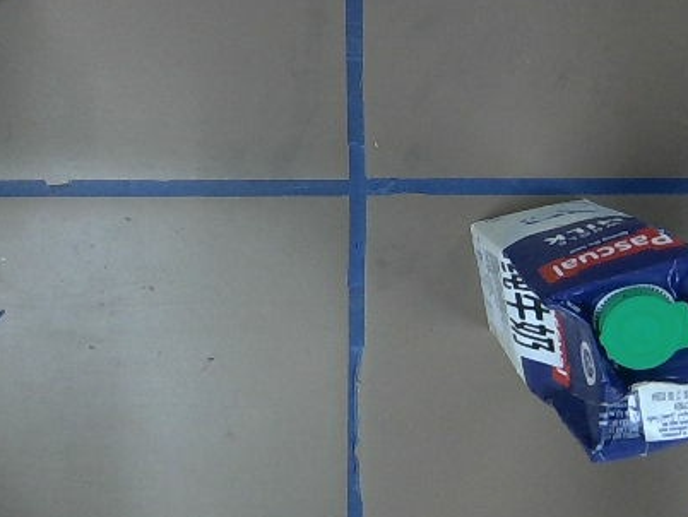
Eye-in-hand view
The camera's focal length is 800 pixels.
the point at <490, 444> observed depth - 0.520 metres
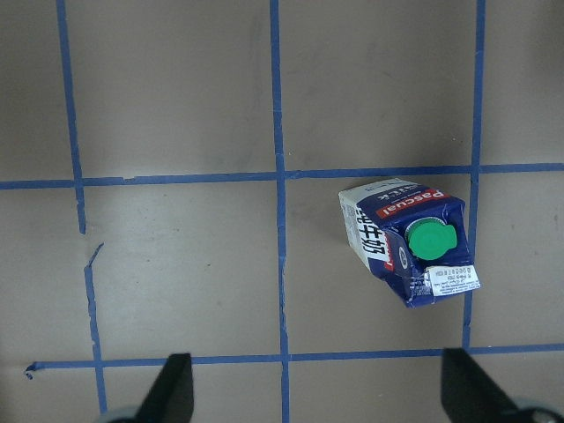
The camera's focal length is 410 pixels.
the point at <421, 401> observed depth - 0.553 metres
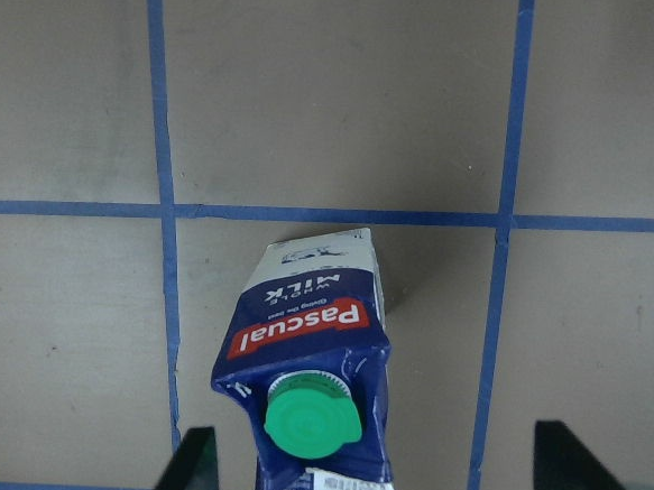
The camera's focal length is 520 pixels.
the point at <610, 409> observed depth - 0.399 metres
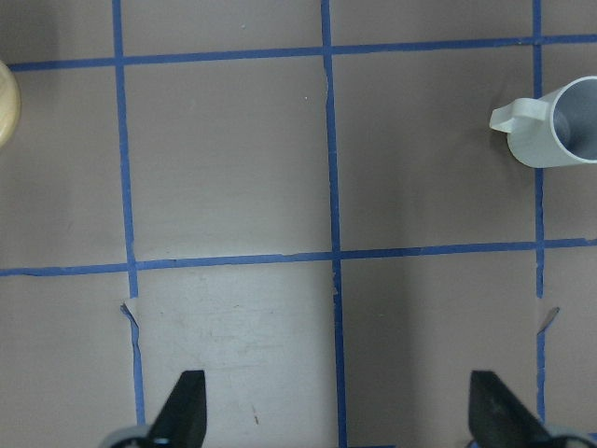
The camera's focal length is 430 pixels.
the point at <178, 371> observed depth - 0.517 metres
